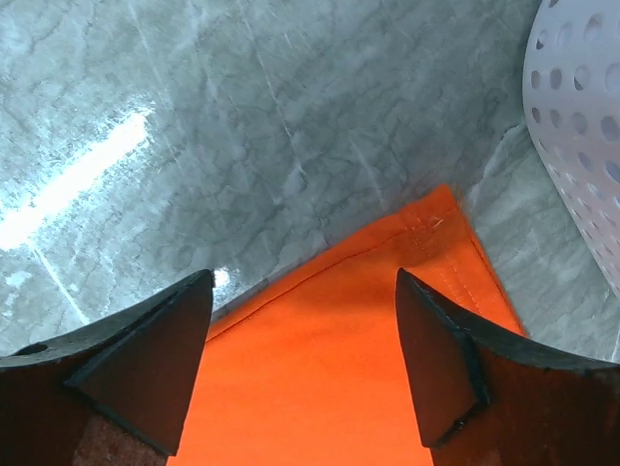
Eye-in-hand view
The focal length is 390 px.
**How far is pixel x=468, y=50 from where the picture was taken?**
13.4 centimeters from the camera.

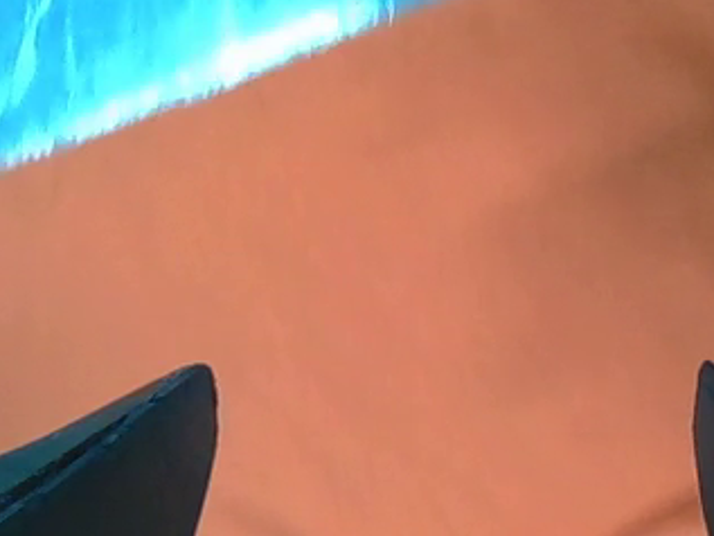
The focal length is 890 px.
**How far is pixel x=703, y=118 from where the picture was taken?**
21.5 centimeters from the camera.

